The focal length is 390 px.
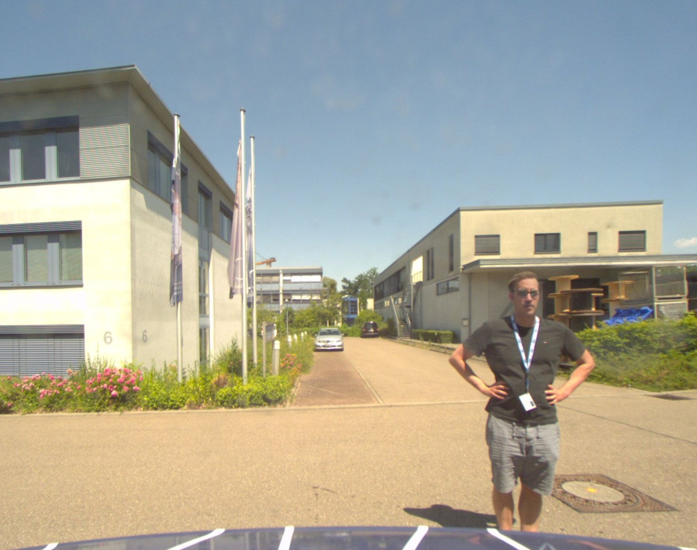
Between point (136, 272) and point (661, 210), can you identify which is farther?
point (661, 210)

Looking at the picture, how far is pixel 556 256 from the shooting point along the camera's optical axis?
28577 mm

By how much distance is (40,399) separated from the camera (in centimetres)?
706

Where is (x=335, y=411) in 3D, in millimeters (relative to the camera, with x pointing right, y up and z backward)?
(-286, -2723, -7629)

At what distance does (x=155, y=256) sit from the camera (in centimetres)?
1284

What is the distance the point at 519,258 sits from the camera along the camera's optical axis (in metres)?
28.5

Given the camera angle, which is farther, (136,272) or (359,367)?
(359,367)

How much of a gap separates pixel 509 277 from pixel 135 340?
24.1 metres

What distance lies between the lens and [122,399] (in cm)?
725

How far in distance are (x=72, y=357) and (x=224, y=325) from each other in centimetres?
954

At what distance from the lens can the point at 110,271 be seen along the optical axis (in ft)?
36.5

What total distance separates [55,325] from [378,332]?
3575cm

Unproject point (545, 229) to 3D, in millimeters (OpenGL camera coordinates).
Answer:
(12568, 2735, -28789)

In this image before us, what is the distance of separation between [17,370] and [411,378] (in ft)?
40.7

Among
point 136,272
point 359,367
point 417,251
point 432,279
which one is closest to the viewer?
point 136,272

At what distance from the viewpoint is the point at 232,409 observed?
746cm

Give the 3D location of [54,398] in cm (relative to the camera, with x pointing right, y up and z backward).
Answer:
(-618, -255, -723)

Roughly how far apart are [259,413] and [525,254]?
25.1 m

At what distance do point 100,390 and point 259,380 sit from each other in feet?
11.6

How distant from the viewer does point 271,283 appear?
196 ft

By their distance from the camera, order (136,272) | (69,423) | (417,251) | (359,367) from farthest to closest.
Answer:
(417,251) > (359,367) > (136,272) > (69,423)

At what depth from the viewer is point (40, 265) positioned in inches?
447
